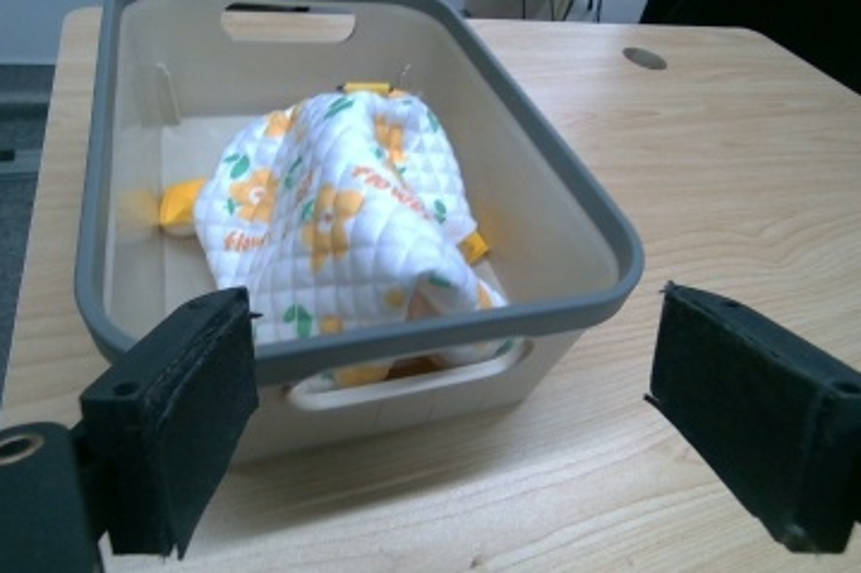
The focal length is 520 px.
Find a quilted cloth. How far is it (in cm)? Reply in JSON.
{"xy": [334, 221], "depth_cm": 17.5}
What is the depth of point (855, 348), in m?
0.312
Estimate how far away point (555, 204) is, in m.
0.242
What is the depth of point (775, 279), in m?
0.343
